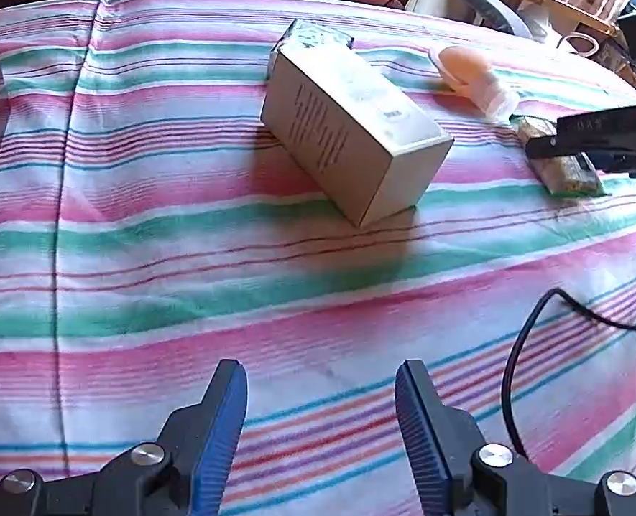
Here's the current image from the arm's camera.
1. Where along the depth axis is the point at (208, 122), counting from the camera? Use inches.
The point at (208, 122) sits about 9.9 inches away.
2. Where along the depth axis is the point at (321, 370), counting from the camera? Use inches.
The point at (321, 370) sits about 6.8 inches away.
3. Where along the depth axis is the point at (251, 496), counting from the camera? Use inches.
The point at (251, 496) sits about 5.4 inches away.
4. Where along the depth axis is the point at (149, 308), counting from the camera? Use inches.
The point at (149, 308) sits about 6.7 inches away.
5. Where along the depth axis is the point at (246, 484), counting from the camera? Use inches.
The point at (246, 484) sits about 5.5 inches away.
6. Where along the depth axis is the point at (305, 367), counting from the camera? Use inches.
The point at (305, 367) sits about 6.8 inches away.
